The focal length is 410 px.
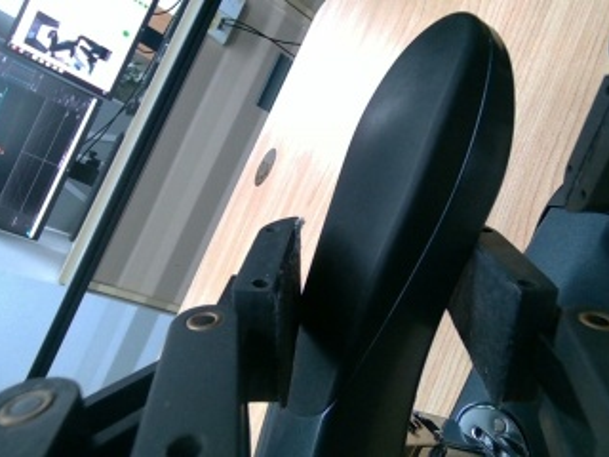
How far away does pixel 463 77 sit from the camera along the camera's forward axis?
2.73 inches

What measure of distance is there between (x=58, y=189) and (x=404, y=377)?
6.085 feet

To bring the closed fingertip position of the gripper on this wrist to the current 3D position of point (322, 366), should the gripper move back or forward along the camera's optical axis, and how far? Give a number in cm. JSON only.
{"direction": "back", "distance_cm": 3.0}

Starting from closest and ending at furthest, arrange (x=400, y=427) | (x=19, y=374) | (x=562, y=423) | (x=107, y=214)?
(x=562, y=423), (x=400, y=427), (x=107, y=214), (x=19, y=374)

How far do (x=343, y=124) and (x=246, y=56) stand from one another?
1.225 m

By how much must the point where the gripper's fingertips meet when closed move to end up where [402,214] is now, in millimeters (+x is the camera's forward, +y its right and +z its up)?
(-39, 0, 9)

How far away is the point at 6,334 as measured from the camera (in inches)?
49.90

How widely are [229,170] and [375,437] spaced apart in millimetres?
1480

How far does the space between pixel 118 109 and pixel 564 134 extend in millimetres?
1849

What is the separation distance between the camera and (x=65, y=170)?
164.6 cm

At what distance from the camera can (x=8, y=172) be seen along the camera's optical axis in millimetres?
1568

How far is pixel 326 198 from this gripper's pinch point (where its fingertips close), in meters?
0.219

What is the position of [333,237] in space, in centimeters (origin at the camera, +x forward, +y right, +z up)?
(9.0, 0.7, -0.2)

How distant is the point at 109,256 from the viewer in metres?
1.378

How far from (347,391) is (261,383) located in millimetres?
16

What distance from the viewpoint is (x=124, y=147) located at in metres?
1.267

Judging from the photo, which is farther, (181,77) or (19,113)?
(19,113)

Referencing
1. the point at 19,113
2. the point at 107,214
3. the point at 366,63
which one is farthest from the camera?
the point at 19,113

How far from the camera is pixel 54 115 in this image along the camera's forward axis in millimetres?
1593

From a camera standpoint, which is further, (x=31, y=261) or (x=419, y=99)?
(x=31, y=261)

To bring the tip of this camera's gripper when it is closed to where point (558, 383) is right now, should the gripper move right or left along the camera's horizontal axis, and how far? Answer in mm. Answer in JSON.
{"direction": "right", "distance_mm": 22}

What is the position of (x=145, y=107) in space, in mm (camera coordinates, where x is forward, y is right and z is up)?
(1231, -462, 354)

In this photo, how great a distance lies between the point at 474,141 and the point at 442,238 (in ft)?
0.060

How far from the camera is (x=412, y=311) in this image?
77 millimetres

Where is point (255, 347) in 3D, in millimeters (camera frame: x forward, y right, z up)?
(75, -9, -21)

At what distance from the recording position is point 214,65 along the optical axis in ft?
4.606
